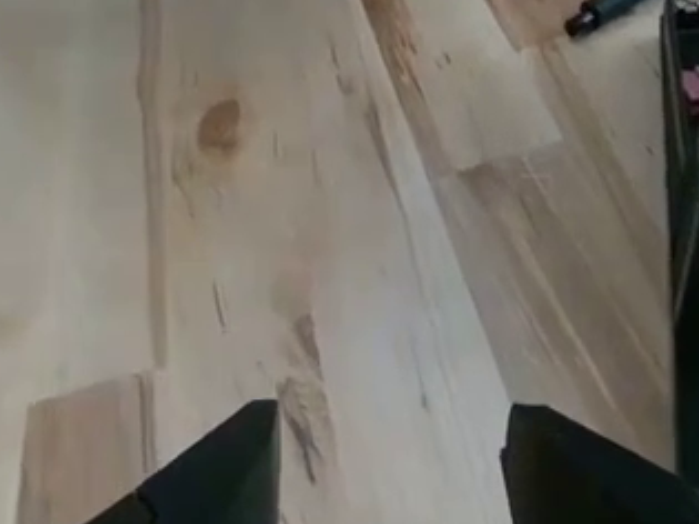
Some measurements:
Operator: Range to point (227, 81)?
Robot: 29.1 cm
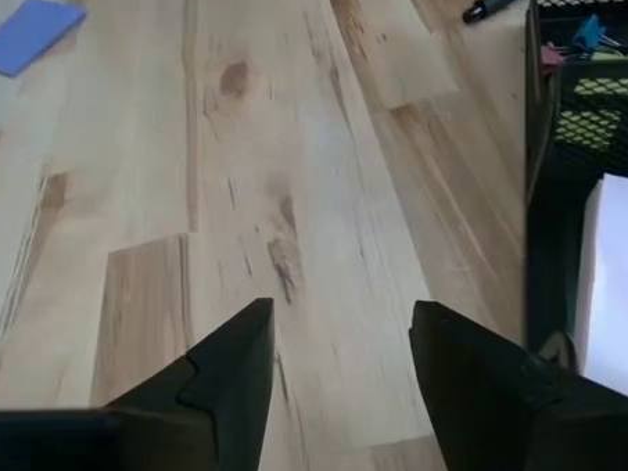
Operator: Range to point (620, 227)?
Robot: 13.6 cm
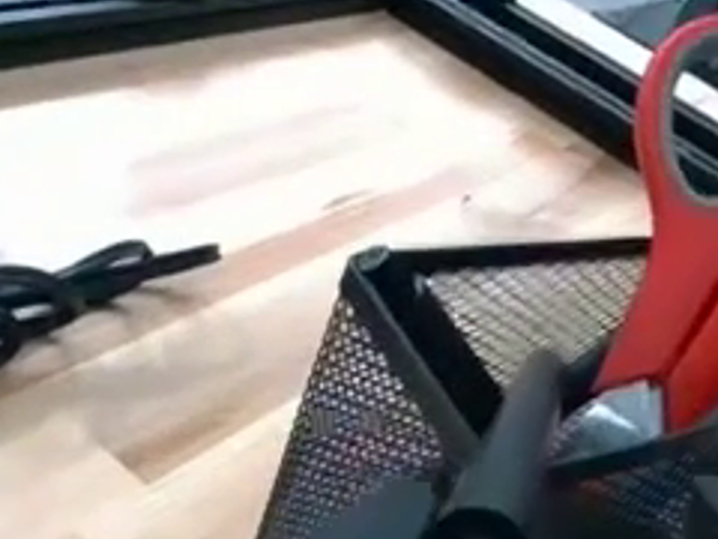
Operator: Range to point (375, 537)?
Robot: 8.7 cm
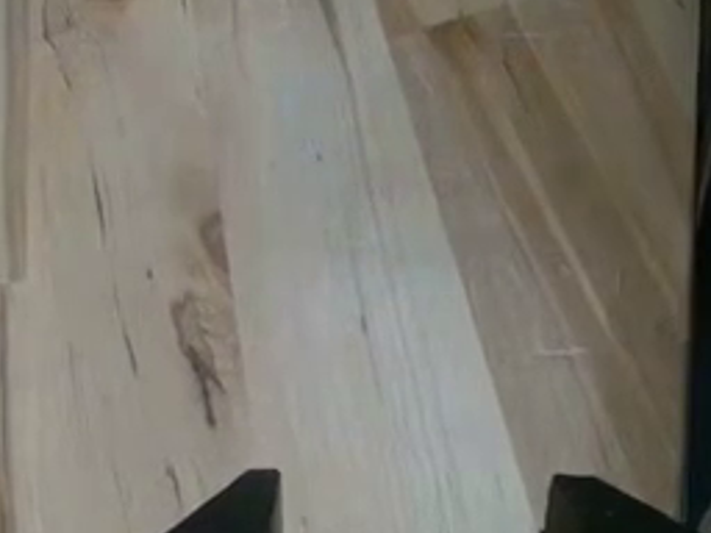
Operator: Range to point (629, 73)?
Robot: 19.8 cm
